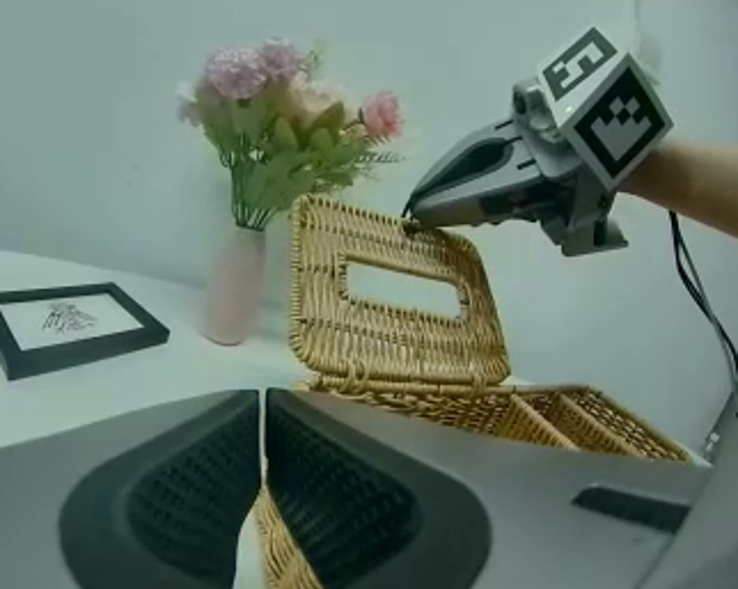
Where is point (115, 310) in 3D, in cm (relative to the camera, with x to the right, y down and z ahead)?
(-25.4, 2.7, 29.5)

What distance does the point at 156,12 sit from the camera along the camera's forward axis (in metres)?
0.316

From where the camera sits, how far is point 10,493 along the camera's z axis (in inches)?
1.42

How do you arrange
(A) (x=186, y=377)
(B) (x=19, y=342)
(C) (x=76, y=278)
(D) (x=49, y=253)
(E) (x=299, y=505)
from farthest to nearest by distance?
(D) (x=49, y=253), (C) (x=76, y=278), (A) (x=186, y=377), (B) (x=19, y=342), (E) (x=299, y=505)

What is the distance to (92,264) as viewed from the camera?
0.403 metres

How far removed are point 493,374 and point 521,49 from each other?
501mm

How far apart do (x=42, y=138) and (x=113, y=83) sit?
0.476ft

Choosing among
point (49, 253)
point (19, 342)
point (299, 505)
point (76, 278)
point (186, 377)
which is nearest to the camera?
point (299, 505)

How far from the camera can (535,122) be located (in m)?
0.242

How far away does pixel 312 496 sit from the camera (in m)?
0.088

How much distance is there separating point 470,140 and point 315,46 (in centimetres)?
27.1

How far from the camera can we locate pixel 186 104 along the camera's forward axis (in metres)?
0.264

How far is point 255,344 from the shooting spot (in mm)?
382

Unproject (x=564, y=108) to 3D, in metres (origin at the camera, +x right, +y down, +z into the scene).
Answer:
(0.131, -0.109, 0.199)

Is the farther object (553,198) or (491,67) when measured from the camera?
(491,67)

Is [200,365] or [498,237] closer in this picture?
[200,365]

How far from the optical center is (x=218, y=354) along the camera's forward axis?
33.5cm

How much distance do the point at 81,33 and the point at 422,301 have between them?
0.670 metres

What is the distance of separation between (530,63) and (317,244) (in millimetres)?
507

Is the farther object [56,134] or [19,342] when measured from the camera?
[56,134]

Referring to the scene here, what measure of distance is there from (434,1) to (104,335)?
23.88 inches

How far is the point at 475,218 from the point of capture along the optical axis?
10.84 inches

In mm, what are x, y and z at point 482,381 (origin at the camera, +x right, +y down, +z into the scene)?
(84, 65, 266)
